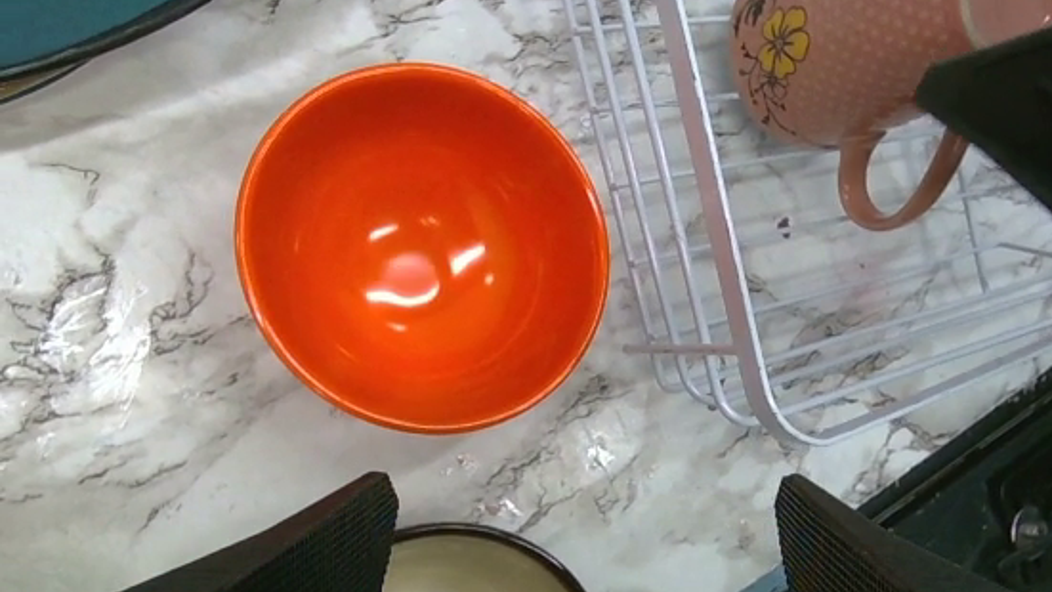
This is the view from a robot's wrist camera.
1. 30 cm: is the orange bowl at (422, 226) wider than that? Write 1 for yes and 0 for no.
0
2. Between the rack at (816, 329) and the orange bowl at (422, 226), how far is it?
19.5 cm.
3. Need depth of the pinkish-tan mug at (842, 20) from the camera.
26.3 cm.
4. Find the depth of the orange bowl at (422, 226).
25.2 cm.
